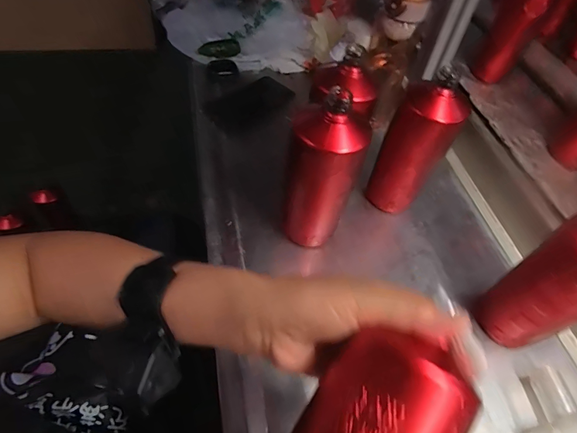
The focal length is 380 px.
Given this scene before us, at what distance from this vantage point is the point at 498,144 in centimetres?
65.3

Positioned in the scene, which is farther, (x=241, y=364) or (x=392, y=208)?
(x=392, y=208)

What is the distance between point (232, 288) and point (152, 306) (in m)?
0.071

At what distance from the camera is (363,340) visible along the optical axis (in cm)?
21.8

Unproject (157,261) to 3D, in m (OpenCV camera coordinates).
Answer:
(-0.097, 0.033, 0.278)

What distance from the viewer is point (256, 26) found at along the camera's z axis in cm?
71.6

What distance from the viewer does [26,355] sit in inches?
19.15

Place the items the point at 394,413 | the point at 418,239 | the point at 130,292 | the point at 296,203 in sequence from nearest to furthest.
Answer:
the point at 394,413, the point at 130,292, the point at 296,203, the point at 418,239

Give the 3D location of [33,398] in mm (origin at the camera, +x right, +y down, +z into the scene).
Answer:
(-280, 199, 412)

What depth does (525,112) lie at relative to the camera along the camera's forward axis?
0.790 metres

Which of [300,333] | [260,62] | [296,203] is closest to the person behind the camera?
[300,333]

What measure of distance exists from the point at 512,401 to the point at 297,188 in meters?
0.335

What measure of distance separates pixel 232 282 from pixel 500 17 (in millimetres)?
761

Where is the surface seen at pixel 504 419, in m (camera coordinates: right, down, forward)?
(0.230, 0.217, 0.400)

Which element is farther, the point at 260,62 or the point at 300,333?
the point at 260,62

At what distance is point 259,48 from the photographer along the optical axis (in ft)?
2.373

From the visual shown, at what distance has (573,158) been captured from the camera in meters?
0.616

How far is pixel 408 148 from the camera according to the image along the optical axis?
1.543ft

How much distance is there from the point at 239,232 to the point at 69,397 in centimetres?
26.9

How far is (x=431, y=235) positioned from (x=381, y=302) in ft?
1.157

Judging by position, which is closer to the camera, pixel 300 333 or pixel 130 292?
pixel 300 333

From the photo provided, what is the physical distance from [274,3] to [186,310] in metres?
0.651

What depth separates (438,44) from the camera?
0.599 metres
